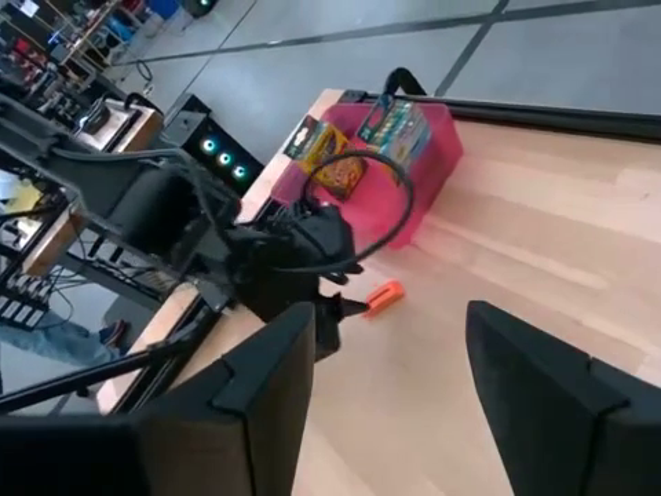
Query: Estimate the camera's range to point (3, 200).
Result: Approximately 2.21 m.
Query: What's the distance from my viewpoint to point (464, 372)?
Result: It's 0.42 m away.
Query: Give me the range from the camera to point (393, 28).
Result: It's 2.63 m away.
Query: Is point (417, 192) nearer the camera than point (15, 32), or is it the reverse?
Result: It's point (417, 192).
